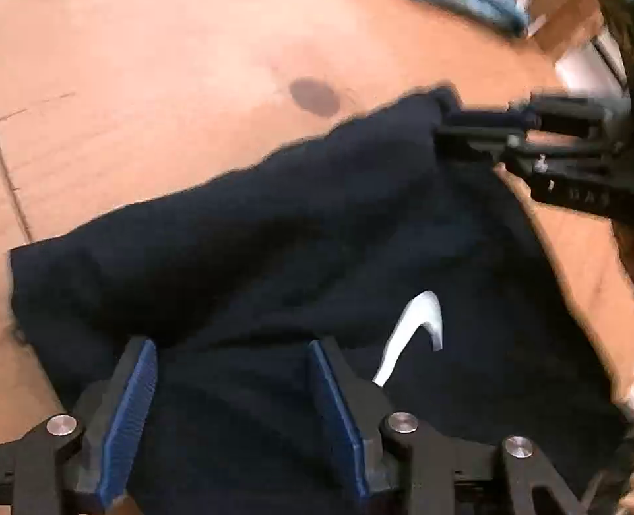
How far does the white swoosh at 420,309 lie from the point of view of this shot?
A) 13.8cm
B) 6.6cm
C) 9.5cm
D) 19.9cm
D
How far does point 464,328 lie from the point of view of this shot?
A) 21.5cm
B) 80.5cm
C) 33.3cm
D) 51.8cm
A
How far does point 11,363 lie from the point of view of this shot?
A) 3.7cm
B) 6.5cm
C) 11.7cm
D) 20.8cm
C
How far does the round wooden table at 107,23 lie from the point of view of this shot?
A) 11.6cm
B) 18.3cm
C) 45.7cm
D) 28.9cm
B
How far does the navy sweatshirt at 273,254 lie from the point of view of this shot?
A) 26.8cm
B) 15.2cm
B
How far does point 398,204 lie from the point of view of this shot?
A) 19.3cm
B) 5.3cm
C) 10.1cm
D) 2.8cm
A
ok so point 14,18 and point 237,30, which one is further away from the camera in this shot
A) point 14,18
B) point 237,30
B
